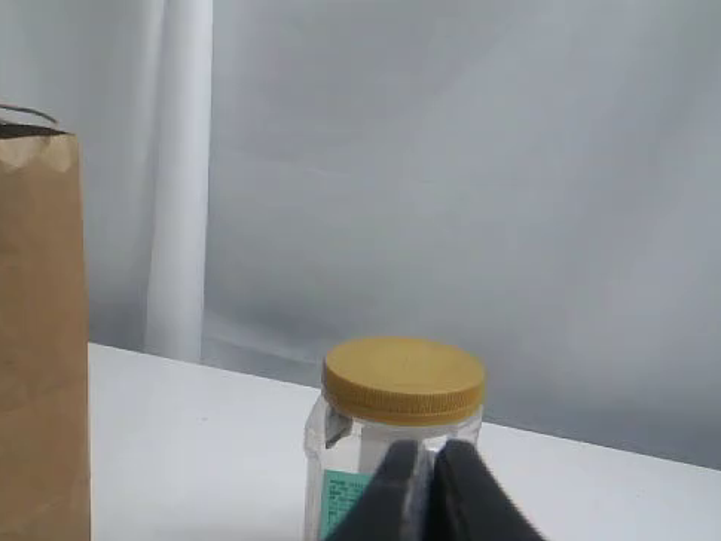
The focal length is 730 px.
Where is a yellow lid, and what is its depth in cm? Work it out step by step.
Pixel: (387, 379)
Edges: (323, 381), (483, 381)
Size in pixels = 483 - 323 = 160 px
Real size: about 9.0 cm
Depth = focal length * real size / size in pixels = 730 * 9.0 / 160 = 41.1 cm
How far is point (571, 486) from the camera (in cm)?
64.4
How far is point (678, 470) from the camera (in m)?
0.705
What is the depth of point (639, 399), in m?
0.849
